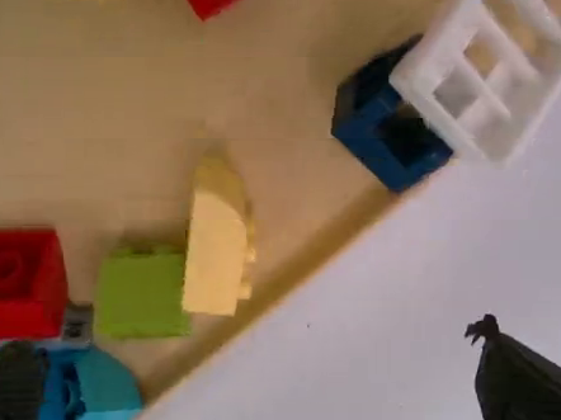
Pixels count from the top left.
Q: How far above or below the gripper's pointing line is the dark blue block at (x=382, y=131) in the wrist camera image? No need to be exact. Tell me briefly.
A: 2 centimeters up in the wrist view.
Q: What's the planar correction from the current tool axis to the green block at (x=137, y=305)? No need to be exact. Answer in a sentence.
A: It's 4 centimeters left and 5 centimeters down in the gripper's frame.
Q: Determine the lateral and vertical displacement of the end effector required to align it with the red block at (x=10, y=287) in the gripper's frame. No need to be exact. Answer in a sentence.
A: To line the gripper up with the red block at (x=10, y=287) in its own frame, it should move 9 centimeters left and 4 centimeters down.
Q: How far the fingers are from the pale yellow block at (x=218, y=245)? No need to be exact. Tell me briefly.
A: 7 centimeters in a straight line.
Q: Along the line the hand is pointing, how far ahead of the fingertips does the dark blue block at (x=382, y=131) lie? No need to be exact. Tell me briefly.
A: 8 centimeters ahead.
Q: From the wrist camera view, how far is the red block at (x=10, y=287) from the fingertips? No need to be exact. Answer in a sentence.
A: It measures 12 centimeters.
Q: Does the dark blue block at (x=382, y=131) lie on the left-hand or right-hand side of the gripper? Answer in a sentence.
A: For the dark blue block at (x=382, y=131), it's right.
